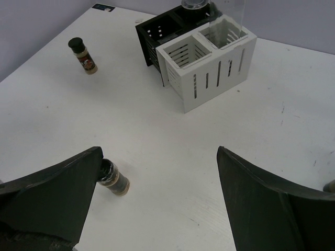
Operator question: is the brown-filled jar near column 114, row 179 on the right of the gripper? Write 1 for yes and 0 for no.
0
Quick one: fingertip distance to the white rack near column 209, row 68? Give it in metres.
0.323 metres
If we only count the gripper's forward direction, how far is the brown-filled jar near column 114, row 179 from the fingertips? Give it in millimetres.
75 millimetres
